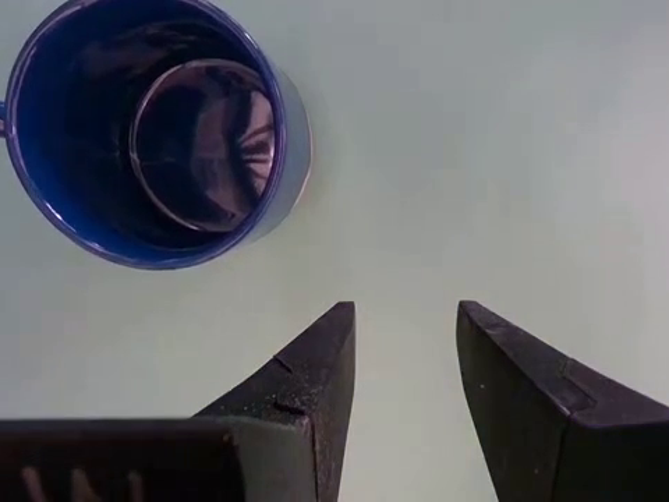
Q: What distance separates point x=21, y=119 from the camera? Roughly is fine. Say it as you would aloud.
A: Seventeen centimetres
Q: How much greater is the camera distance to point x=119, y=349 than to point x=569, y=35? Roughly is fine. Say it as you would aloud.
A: Five centimetres
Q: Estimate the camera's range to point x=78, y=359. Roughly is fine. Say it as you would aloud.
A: Twenty-eight centimetres
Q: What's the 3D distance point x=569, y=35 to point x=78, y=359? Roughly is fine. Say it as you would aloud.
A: Thirty-three centimetres
